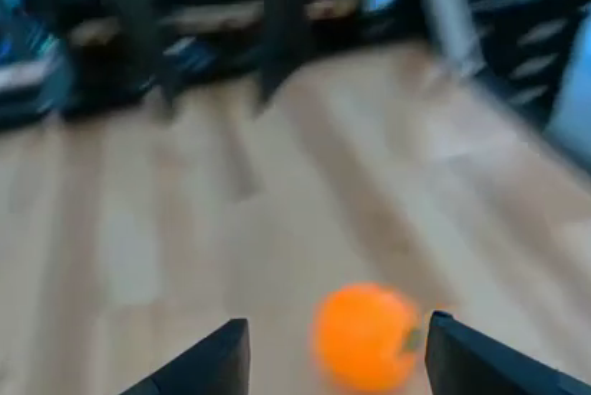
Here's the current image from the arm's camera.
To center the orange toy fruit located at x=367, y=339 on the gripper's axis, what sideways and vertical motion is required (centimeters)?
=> 3 centimeters right; 6 centimeters down
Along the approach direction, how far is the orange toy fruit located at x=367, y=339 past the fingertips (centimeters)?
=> 10 centimeters
